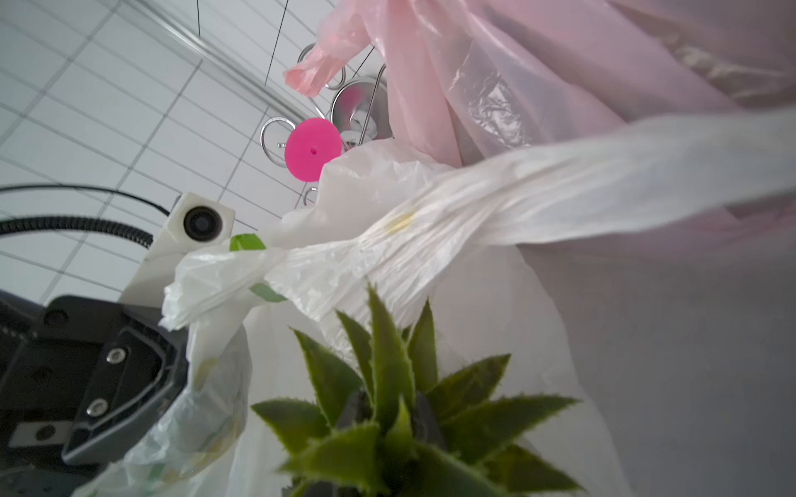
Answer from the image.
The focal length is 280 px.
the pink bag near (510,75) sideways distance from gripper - Right 5 centimeters
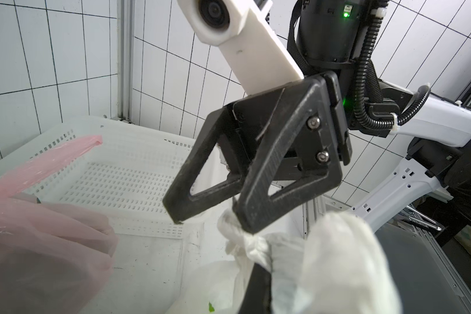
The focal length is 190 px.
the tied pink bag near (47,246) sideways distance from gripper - Left 26 centimeters
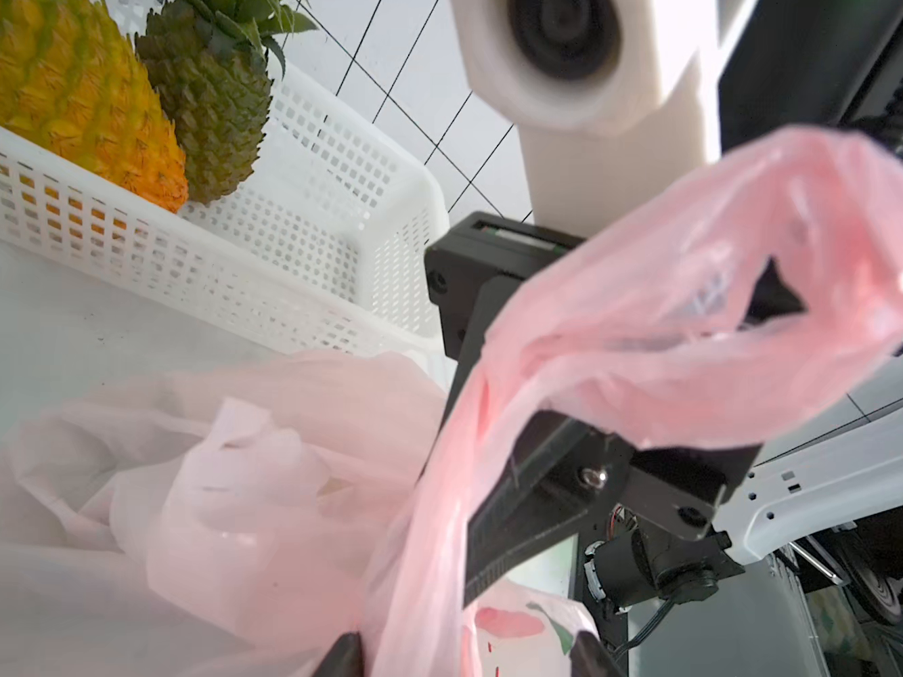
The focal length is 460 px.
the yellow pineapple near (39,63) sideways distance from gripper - Left 21 centimeters
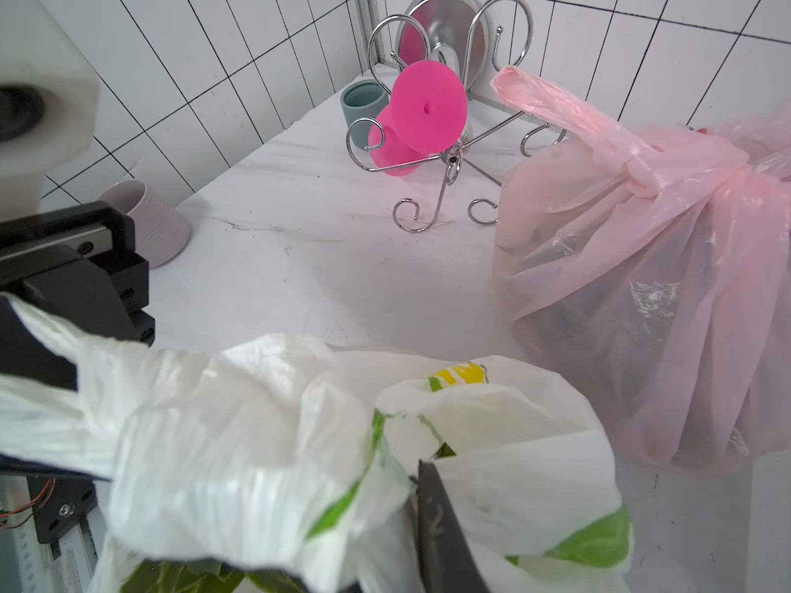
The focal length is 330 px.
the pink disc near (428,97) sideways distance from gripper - Right 3 centimeters
